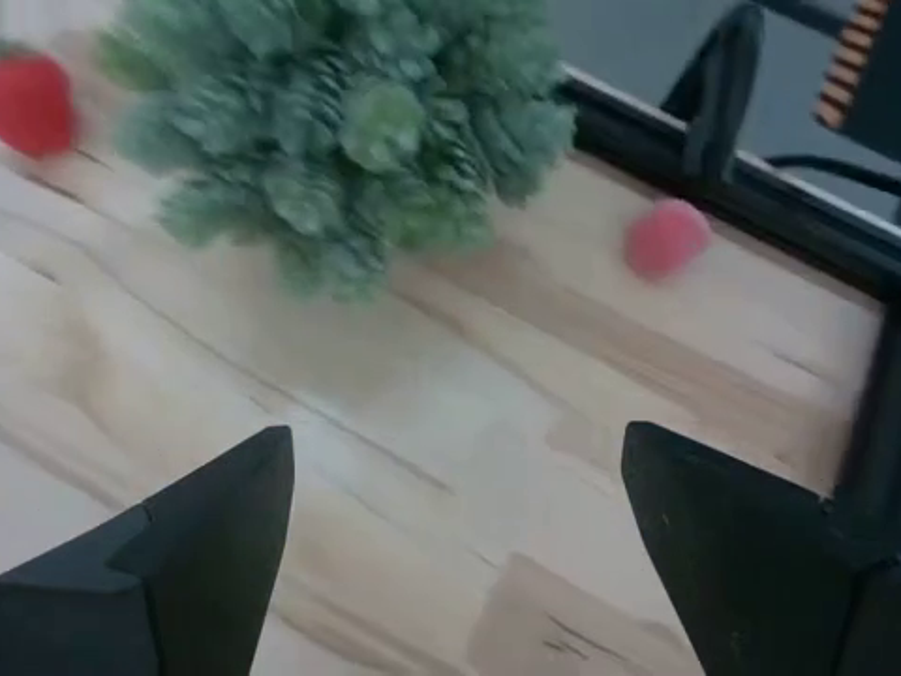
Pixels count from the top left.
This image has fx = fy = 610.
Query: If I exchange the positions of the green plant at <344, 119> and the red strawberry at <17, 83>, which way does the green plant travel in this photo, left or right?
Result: left
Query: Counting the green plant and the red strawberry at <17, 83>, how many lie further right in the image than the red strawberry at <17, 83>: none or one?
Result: one
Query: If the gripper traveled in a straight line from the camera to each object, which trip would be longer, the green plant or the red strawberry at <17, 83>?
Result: the red strawberry
